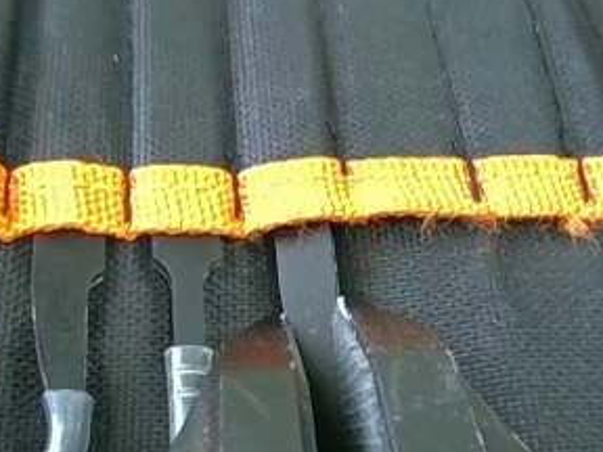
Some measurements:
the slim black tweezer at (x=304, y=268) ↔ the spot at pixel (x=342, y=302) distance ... 0.9 cm
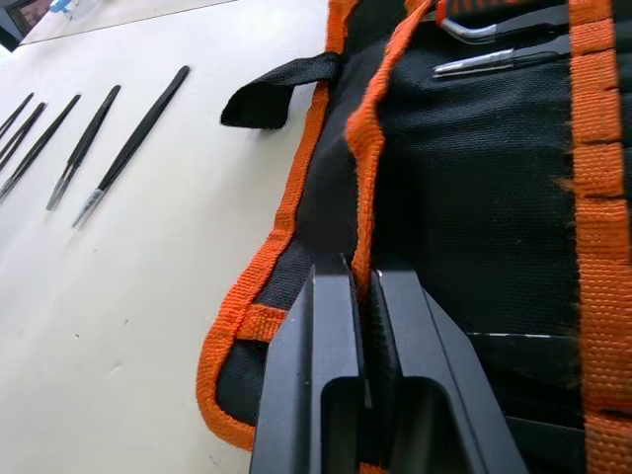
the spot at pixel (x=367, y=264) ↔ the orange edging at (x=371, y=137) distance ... 3.7 cm
